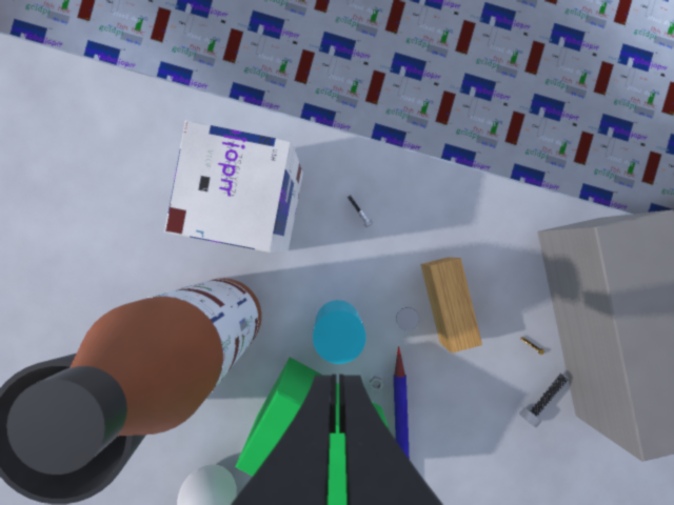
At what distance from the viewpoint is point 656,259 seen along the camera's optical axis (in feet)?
0.779

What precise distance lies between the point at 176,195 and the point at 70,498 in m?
0.169

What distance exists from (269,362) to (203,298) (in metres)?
0.113

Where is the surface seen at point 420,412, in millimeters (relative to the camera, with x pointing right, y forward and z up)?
(68, 303, -131)

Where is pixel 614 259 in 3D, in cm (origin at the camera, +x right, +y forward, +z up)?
(17.7, 23.7, -0.4)

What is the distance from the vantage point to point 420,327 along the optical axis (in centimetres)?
30.2

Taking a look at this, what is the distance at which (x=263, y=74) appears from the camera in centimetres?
97.6

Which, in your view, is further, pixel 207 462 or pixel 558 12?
pixel 558 12

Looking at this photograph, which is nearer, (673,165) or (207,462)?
(207,462)

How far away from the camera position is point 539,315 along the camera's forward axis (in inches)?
11.96

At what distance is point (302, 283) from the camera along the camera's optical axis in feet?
0.981

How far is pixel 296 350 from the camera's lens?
300 mm

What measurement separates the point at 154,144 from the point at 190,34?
0.866m

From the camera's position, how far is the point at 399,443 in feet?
0.962

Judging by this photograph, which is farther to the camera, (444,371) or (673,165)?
(673,165)

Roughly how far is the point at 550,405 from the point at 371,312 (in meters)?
0.167

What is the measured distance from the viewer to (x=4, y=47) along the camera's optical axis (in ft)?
0.954
